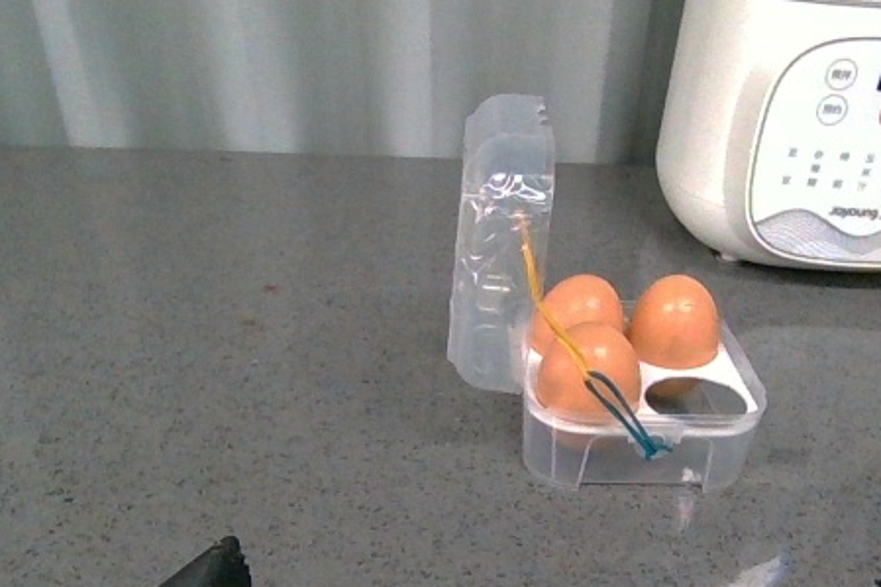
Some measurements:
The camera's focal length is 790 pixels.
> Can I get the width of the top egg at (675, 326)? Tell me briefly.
The top egg at (675, 326) is approximately 3.9 cm in width.
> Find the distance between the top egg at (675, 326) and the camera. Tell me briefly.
The top egg at (675, 326) appears at a camera distance of 34.5 cm.
